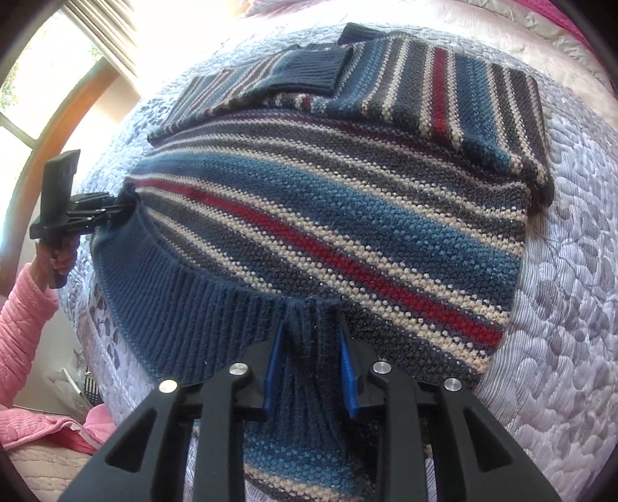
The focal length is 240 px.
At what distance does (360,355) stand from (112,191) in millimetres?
518

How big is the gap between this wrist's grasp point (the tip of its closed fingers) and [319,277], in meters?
0.03

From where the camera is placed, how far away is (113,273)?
22.1cm

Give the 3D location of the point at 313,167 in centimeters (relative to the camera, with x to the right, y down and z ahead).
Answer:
(0.3, -6.8, 16.0)

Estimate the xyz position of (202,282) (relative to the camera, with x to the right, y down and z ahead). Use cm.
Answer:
(-7.7, 1.4, 16.0)

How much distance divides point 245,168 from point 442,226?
0.16m

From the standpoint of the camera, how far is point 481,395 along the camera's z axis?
8.0 centimetres

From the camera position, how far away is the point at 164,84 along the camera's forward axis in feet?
1.49

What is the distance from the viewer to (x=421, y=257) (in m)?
0.11

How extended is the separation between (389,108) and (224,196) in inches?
5.83

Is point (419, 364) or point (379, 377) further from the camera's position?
point (419, 364)

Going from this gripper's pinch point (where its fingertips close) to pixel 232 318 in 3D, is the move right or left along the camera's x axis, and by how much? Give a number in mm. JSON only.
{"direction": "left", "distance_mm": 48}

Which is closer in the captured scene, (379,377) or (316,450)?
(379,377)

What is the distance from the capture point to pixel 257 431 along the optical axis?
104 mm

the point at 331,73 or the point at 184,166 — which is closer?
the point at 331,73

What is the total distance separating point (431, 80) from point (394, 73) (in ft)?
0.12

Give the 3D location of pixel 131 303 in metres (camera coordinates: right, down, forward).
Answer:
(-0.177, 0.040, 0.186)

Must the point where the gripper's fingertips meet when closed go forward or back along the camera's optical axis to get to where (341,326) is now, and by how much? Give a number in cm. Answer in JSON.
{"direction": "back", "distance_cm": 2.1}

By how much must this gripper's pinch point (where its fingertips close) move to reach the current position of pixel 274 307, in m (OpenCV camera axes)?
(-0.021, -0.011, 0.003)

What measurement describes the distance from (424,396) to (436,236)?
84 mm

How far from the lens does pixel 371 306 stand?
11.4cm

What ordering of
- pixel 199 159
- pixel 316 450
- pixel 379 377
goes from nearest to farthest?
pixel 379 377 → pixel 316 450 → pixel 199 159

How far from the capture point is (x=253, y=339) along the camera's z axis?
13.0cm

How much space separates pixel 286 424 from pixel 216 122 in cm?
30.1

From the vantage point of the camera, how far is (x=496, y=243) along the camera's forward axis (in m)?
0.10

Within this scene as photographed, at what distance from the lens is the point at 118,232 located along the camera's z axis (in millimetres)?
249

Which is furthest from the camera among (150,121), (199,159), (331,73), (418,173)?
(150,121)
